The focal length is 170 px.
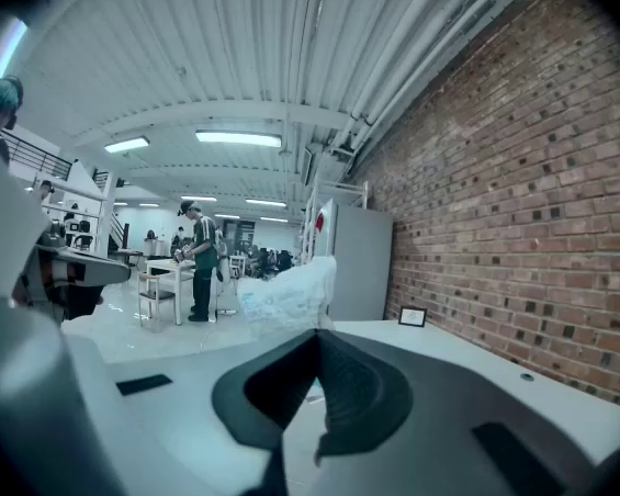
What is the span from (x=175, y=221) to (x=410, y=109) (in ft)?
18.209

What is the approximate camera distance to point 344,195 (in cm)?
194.4

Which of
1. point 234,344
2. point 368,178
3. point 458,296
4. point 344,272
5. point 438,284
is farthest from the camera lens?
point 368,178

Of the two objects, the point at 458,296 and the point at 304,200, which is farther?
the point at 304,200

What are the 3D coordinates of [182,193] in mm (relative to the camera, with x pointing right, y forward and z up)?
(-3647, 3997, 1543)

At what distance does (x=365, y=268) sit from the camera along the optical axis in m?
1.212

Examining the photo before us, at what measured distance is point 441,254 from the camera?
81.5 centimetres

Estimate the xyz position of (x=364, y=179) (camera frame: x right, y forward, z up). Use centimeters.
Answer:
(73.1, 205.3, 93.0)

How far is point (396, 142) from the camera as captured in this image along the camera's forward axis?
1.331 metres

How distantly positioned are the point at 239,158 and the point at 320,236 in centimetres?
282.4

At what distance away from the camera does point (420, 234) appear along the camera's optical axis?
1.006m

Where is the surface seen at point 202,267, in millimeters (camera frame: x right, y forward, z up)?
(-1384, 1929, -243)

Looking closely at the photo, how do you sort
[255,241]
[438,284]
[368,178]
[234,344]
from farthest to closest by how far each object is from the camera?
[255,241] > [368,178] > [234,344] > [438,284]

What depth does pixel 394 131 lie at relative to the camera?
4.481 feet

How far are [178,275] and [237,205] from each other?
110.46 inches

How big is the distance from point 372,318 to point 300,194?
3471 mm

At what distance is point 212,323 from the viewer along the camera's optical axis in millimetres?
1990

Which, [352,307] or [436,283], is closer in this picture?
[436,283]

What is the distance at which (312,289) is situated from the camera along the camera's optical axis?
0.408 ft

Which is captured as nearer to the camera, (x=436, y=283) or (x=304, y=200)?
(x=436, y=283)

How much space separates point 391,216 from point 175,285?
8.337ft

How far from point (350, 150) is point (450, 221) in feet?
5.700

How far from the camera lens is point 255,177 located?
11.401 ft
